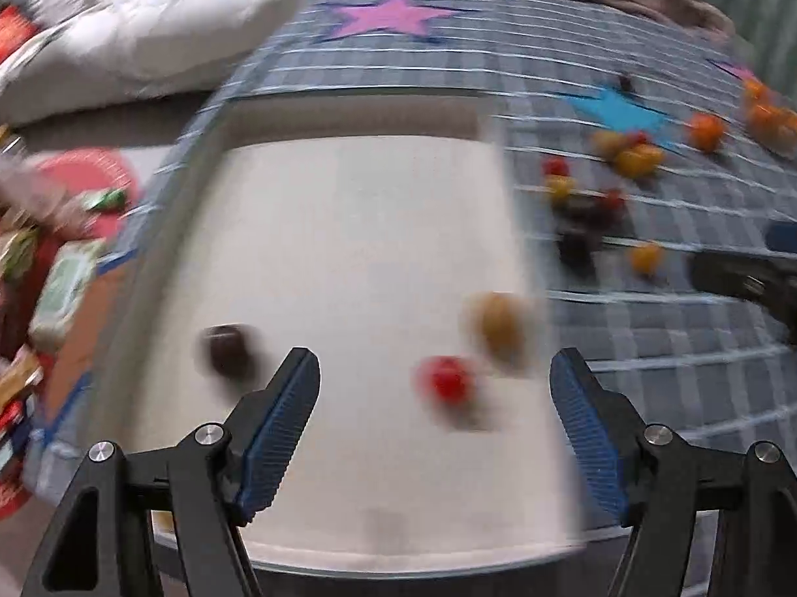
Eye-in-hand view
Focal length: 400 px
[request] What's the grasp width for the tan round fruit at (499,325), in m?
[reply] Approximately 0.022 m.
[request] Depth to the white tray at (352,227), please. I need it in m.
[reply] I'd say 0.233 m.
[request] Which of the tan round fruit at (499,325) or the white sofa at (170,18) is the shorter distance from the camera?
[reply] It's the tan round fruit.
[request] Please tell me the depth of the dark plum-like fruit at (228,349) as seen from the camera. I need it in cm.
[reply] Approximately 15.8 cm.
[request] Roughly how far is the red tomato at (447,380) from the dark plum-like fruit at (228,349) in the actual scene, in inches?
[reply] Roughly 3.8 in in a straight line.
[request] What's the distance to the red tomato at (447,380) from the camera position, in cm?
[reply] The camera is 16.0 cm from the red tomato at (447,380).
